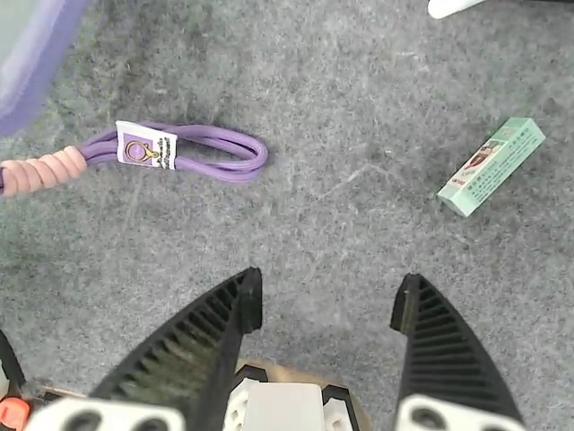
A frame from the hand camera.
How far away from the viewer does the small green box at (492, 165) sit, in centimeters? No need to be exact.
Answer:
About 22cm.
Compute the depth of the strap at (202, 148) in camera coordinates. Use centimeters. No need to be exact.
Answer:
About 23cm.
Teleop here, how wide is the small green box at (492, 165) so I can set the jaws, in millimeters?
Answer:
Maybe 22mm.
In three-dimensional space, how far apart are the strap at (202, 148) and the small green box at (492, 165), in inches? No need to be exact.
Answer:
Looks like 6in.
